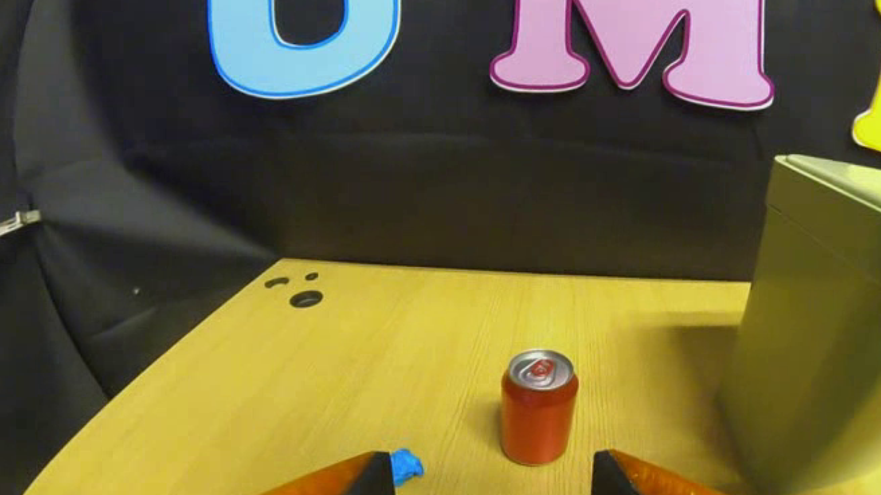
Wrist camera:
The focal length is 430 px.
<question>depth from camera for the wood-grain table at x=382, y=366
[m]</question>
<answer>0.485 meters</answer>
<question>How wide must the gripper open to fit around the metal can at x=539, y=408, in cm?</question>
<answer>5.6 centimeters</answer>
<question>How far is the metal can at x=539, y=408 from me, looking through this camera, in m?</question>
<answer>0.317 meters</answer>
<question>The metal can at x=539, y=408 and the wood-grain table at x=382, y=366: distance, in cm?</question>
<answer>23.6 centimeters</answer>
